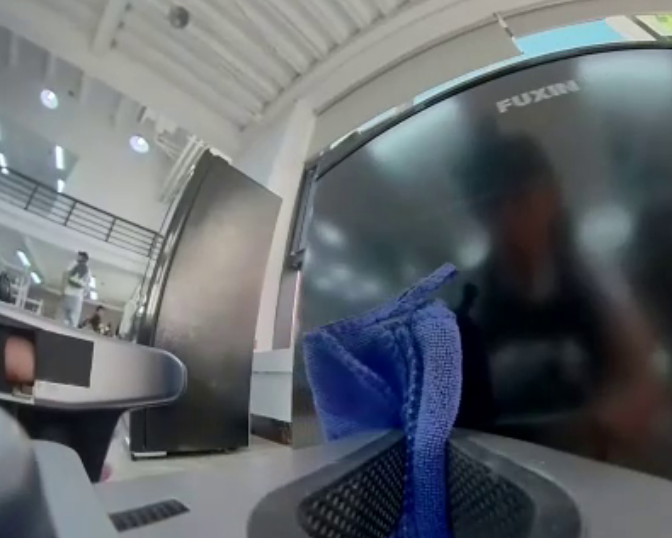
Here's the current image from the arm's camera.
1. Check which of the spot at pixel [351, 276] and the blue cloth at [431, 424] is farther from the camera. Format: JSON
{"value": "spot at pixel [351, 276]"}
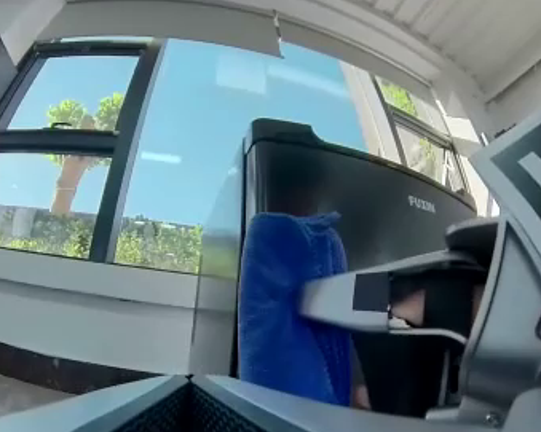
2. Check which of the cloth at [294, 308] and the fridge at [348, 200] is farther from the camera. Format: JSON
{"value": "fridge"}
